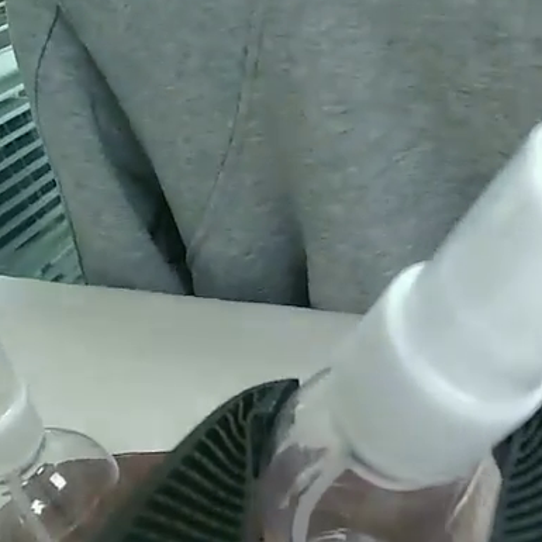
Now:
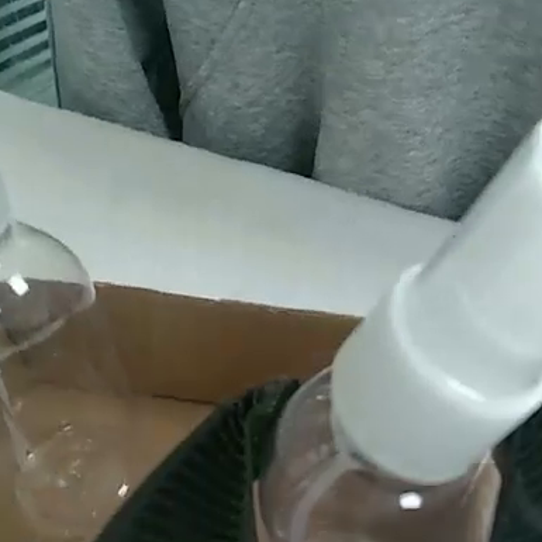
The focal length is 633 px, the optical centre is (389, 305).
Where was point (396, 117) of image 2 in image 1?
[369, 242]
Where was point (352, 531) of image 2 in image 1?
moved
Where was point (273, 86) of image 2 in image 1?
[261, 234]
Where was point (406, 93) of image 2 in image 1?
[373, 222]
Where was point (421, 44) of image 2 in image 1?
[377, 181]
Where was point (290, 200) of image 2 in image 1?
[291, 329]
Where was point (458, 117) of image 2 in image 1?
[422, 233]
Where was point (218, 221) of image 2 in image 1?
[229, 361]
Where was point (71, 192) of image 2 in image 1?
[99, 358]
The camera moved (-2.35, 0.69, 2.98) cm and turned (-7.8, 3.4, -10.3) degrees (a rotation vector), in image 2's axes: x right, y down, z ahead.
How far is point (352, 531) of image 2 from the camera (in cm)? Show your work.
In image 1: it moved, so can't triangulate
Depth by eye ~ 10.9 cm
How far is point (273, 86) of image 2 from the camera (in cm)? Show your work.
In image 1: (261, 234)
Lens distortion: small
With the camera's turn undone = (261, 234) rotated by (7.8, -3.4, 10.3) degrees = (241, 117)
Parallax in x = 241 - 273 = -32 px
Pixels from centre = 241 - 389 = -148 px
Depth = (focal length * move right - pixels from centre * move ahead) / parallax = (633 * (-2.35) - (-148) * 2.98) / (-32) = (-1487.55 - (-441.04)) / (-32) = -1046.51 / (-32) = 32.7 cm
